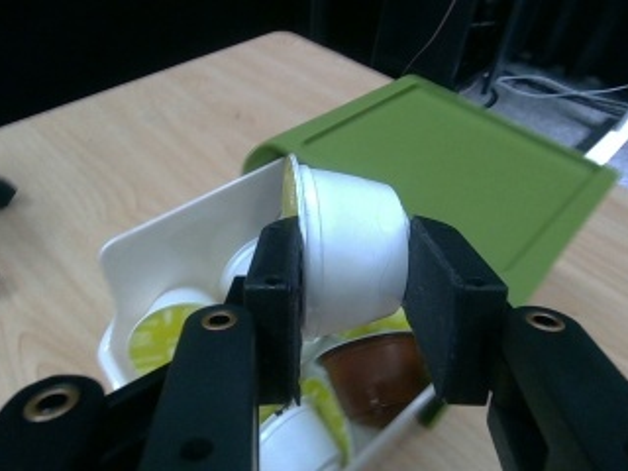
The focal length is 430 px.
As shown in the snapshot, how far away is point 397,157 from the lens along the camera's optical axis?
0.731ft

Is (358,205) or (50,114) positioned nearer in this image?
(358,205)

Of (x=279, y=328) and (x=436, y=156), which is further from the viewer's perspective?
(x=436, y=156)

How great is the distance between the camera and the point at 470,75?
70.49 inches

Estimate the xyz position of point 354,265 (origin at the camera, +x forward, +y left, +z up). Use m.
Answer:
(0.096, -0.009, -0.007)

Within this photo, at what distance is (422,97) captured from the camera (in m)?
0.271

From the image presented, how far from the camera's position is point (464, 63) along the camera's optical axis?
1.743 metres

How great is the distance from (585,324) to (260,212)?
0.251m

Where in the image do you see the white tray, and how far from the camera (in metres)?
[183,236], 0.210 metres

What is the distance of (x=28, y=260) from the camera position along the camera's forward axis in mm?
317

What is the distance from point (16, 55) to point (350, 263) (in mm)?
819

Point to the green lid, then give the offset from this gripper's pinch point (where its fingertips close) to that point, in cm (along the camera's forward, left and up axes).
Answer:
(446, 167), offset (10.8, -6.0, 4.1)

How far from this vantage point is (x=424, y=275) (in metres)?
0.089

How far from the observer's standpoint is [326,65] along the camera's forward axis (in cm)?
57.4

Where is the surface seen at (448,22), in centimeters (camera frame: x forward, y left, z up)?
(140.9, -44.6, 70.7)

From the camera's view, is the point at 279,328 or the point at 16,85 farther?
the point at 16,85

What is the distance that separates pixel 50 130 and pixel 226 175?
0.197 metres

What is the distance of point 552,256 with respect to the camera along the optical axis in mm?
178

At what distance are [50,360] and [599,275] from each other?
1.326 feet
